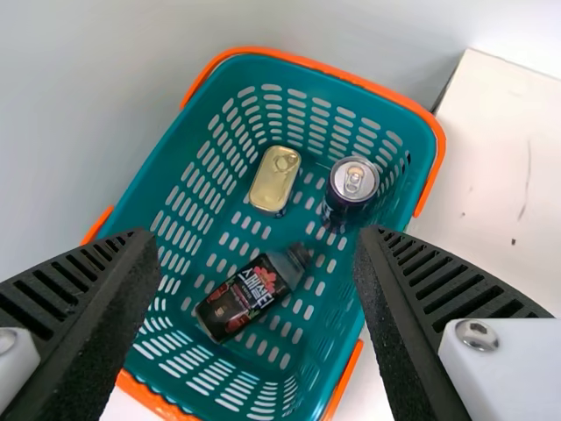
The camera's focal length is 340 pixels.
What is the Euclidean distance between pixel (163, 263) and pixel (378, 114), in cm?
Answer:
roughly 32.3 centimeters
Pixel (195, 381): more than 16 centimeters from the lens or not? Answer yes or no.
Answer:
yes
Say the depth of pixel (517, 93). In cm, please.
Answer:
Roughly 41.8 centimeters from the viewpoint.
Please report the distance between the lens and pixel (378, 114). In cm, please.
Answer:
Pixel (378, 114) sits about 40.3 centimeters away.
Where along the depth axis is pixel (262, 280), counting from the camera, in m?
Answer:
0.433 meters.
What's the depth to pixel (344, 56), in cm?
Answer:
Maybe 55.4 centimeters.
